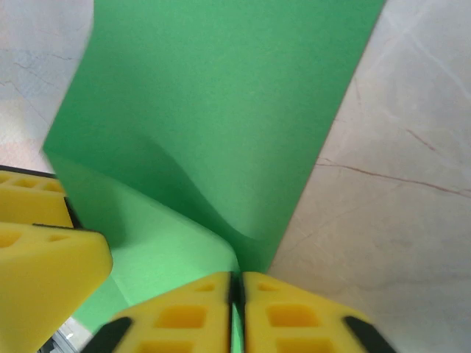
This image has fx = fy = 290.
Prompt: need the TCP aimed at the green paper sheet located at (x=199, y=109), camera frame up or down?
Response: Go up.

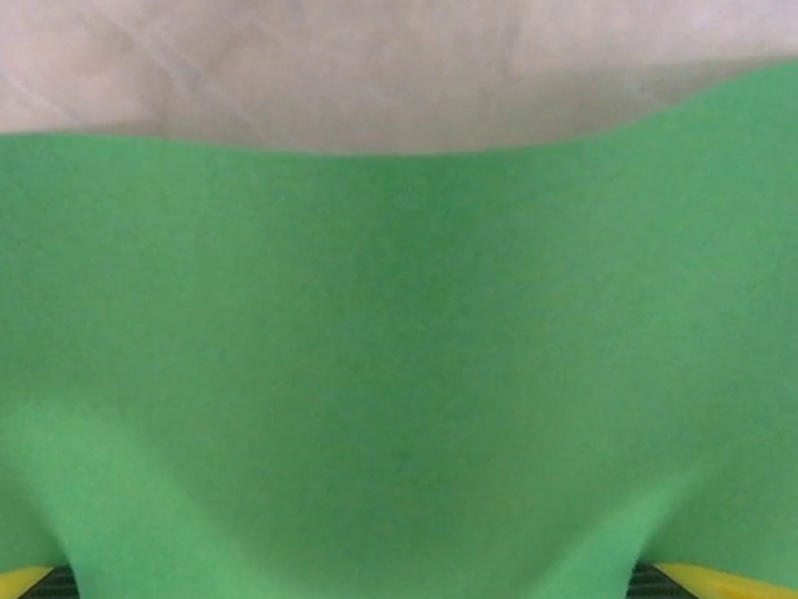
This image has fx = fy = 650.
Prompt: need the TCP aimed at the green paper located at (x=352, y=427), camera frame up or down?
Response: Go up.

